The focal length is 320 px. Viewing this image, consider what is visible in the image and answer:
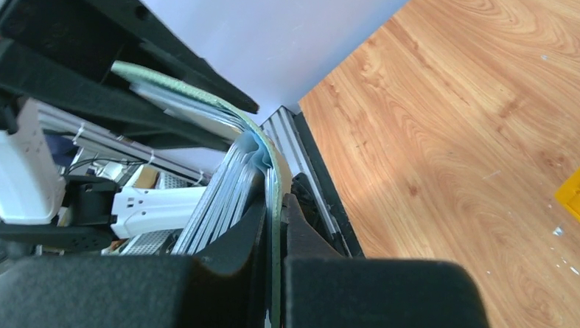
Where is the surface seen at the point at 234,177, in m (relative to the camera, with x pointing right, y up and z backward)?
(-0.022, -0.005, -0.127)

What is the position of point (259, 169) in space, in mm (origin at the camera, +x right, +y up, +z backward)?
(-12, -2, -128)

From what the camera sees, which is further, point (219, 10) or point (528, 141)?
point (219, 10)

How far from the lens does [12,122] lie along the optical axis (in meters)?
0.267

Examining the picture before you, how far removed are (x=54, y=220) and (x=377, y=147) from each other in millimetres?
481

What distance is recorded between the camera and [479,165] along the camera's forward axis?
0.426 m

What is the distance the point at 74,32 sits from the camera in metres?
0.163

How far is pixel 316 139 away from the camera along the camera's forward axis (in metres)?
0.653

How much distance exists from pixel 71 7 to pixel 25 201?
296mm

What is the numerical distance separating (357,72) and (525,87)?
29.8 centimetres

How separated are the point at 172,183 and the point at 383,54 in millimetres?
575

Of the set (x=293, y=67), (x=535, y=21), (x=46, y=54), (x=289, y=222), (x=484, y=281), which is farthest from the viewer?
(x=293, y=67)

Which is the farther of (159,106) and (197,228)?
(159,106)

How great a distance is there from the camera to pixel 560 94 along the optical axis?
0.390m

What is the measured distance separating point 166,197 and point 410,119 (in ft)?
1.313

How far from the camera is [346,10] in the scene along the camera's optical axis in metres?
0.636

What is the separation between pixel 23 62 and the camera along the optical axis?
15.0 cm

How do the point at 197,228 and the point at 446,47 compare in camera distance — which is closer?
the point at 197,228

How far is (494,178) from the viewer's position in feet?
1.336

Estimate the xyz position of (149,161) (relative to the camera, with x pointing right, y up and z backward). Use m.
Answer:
(-0.332, 0.005, -0.751)

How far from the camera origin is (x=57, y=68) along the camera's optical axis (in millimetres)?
159

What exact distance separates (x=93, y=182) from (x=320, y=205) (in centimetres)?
36.6

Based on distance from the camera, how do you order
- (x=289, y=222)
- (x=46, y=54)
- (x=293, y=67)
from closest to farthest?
(x=289, y=222) < (x=46, y=54) < (x=293, y=67)
